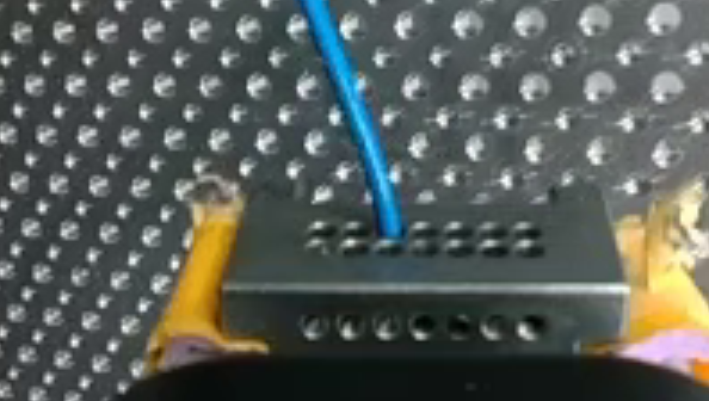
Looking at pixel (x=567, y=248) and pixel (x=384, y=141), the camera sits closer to pixel (x=567, y=248).
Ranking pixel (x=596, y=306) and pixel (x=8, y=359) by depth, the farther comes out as pixel (x=8, y=359).
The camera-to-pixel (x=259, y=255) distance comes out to 12 centimetres.
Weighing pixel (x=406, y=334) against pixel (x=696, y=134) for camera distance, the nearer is pixel (x=406, y=334).
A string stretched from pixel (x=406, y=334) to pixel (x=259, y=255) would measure 2 centimetres.
